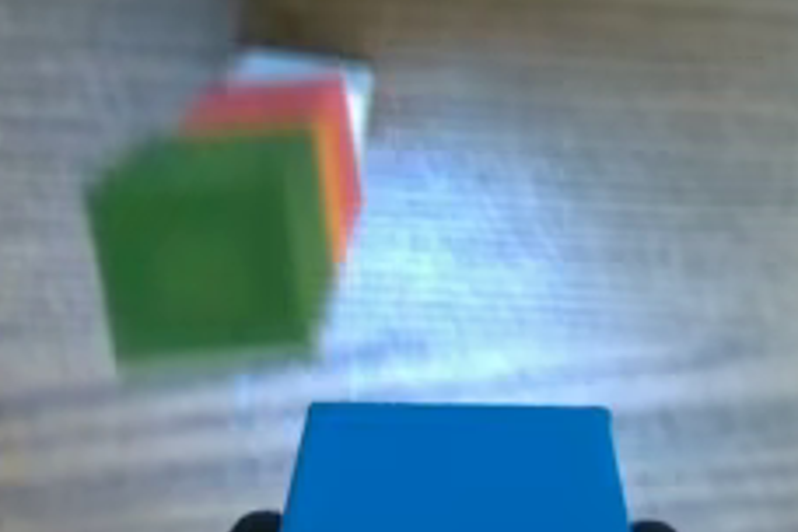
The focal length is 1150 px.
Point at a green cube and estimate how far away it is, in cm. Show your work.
Position in the image: (208, 215)
Endpoints: (97, 256), (327, 235)
Size in the image = √((327 - 97)² + (256 - 235)²) = 231 px
Real size ≈ 2.9 cm
Distance from the camera = focal length · real size / size in the image = 1150 · 2.9 / 231 = 14.4 cm
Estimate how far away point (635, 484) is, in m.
0.263
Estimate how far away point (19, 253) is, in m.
0.249
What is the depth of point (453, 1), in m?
0.234
